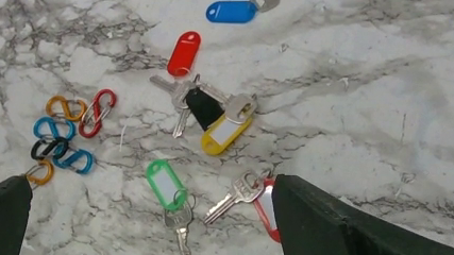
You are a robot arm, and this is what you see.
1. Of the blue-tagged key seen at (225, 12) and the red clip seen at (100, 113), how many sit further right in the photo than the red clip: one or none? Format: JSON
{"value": "one"}
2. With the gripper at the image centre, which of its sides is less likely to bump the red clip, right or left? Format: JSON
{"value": "right"}
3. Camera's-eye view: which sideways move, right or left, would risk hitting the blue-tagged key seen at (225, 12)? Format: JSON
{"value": "right"}
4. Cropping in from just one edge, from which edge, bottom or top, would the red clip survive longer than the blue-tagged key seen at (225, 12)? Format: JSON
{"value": "top"}
